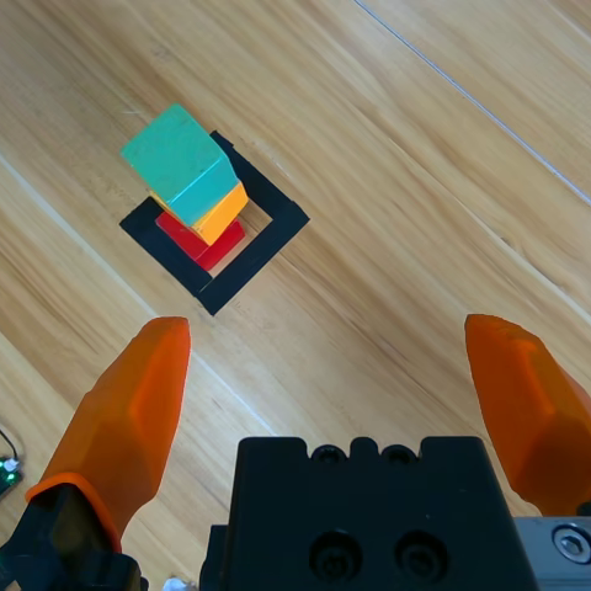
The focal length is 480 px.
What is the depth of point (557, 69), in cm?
37.0
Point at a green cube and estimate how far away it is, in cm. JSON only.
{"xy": [174, 154], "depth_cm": 24.4}
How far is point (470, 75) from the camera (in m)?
0.371
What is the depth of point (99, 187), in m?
0.368
